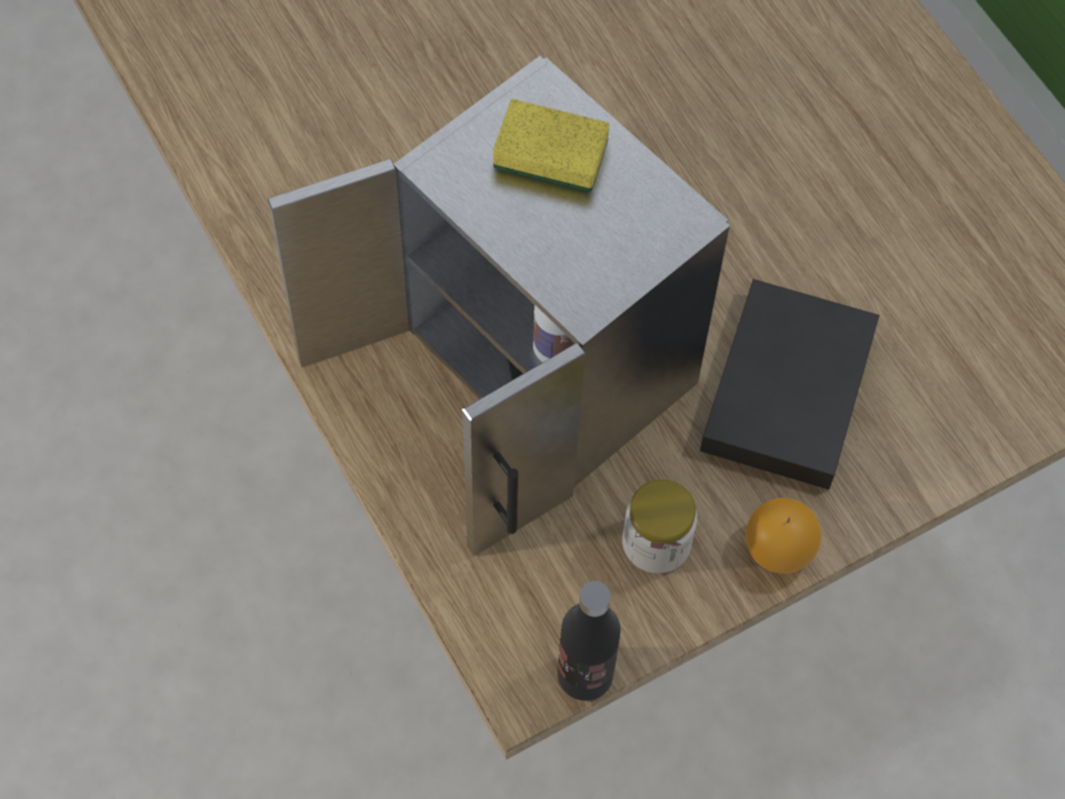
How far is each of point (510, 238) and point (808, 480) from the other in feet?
1.591

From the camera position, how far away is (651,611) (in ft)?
6.993

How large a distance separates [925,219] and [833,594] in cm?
93.9

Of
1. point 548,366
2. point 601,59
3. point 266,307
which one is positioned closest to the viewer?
point 548,366

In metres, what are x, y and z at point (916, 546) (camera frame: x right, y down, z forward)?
(0.620, 0.237, 3.180)

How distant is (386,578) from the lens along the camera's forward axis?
313.9 centimetres

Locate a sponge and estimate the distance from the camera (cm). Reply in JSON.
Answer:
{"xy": [550, 145], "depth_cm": 195.6}

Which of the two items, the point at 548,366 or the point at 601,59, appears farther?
the point at 601,59

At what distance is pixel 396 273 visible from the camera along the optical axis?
7.074 feet

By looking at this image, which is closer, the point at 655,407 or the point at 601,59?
the point at 655,407

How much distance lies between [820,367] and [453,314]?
16.72 inches

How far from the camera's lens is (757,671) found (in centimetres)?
308.0

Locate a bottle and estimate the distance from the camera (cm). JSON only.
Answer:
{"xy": [588, 644], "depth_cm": 194.8}

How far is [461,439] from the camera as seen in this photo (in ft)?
7.286

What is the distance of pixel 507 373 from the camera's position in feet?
7.369

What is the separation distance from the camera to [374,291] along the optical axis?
2.170 metres

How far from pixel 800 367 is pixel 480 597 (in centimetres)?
44.8

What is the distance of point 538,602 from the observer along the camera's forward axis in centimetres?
213.4

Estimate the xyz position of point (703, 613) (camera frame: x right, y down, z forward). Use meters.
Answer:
(0.185, 0.232, 2.131)
